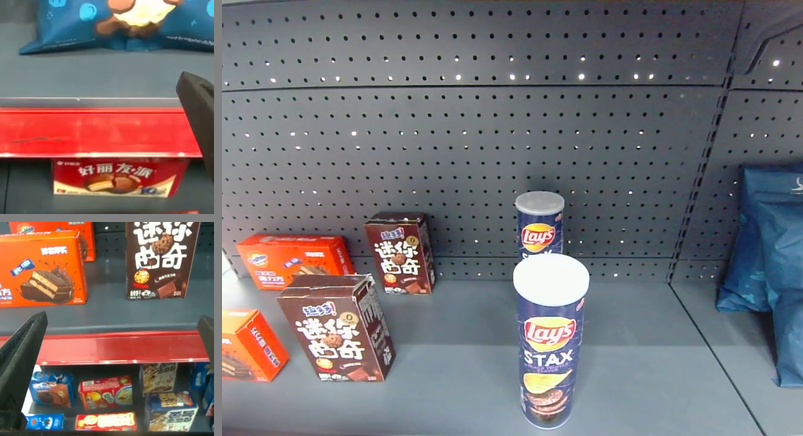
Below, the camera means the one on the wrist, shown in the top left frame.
**Which object, the surface at 57,109 or the surface at 194,81, has more distance to the camera?
A: the surface at 194,81
B: the surface at 57,109**
B: the surface at 57,109

**Which is farther from the spot the photo was taken from, the surface at 22,187 or the surface at 47,61?
A: the surface at 47,61
B: the surface at 22,187**
B: the surface at 22,187

**Ranking the surface at 100,203 and the surface at 17,77 by distance from the camera, which comes out farther?
A: the surface at 100,203
B: the surface at 17,77**
A: the surface at 100,203

**Tell me if the surface at 132,113 is beyond 20 cm from the camera.
A: No
B: Yes**
B: Yes

**In the actual world, the surface at 100,203 is how far from the surface at 22,187?
A: 10.2 cm
B: 16.8 cm**
B: 16.8 cm

**how far apart the surface at 17,77 and the surface at 194,81
A: 28.5 cm
B: 76.2 cm
C: 46.6 cm
D: 17.4 cm**
D: 17.4 cm

